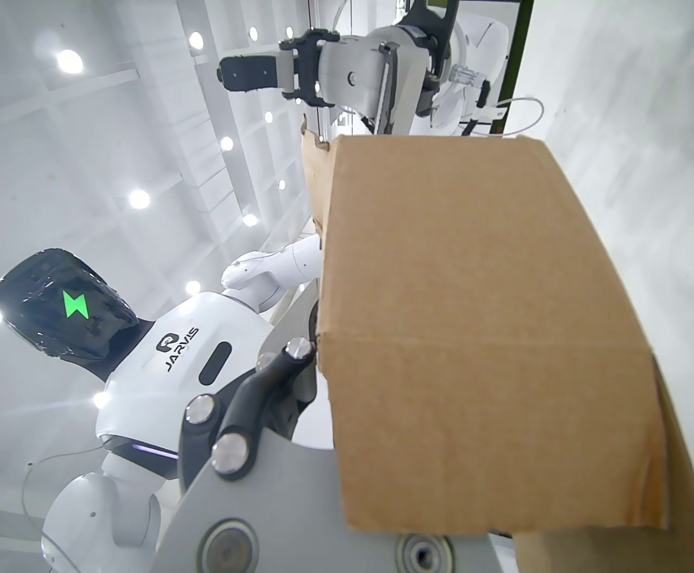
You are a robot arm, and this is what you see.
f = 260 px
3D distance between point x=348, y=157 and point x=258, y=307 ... 53.7 cm
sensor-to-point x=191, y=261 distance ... 426.3 cm
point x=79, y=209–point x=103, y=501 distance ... 420.7 cm
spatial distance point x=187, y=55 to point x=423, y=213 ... 540.1 cm
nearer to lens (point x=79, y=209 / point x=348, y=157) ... point x=348, y=157
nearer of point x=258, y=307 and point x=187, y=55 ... point x=258, y=307
